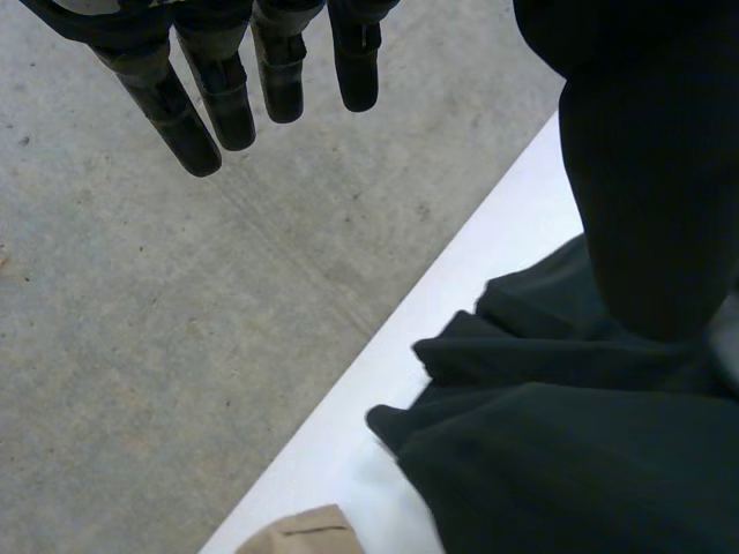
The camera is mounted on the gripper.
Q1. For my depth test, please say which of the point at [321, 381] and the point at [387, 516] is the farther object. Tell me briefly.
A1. Farther: the point at [321, 381]

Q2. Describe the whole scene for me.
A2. A black robotic hand reaches in from the top of the view, above a white surface with dark, folded fabric on it. A speckled grey floor fills the left side, and part of a tan object shows at the bottom edge.

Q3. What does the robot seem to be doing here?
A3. Handling dark fabric

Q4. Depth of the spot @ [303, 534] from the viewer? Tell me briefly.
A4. 36.1 cm.

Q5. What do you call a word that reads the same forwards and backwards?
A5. A palindrome

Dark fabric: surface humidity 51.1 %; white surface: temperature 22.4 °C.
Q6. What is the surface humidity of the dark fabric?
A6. 51.1 %

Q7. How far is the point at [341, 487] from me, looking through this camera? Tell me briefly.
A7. 45.3 cm or so.

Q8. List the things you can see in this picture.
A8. Black robot fingers, a dark cloth, a white surface, a grey floor and part of a tan object.

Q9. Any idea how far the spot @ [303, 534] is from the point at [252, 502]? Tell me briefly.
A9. It comes to 24.5 cm.

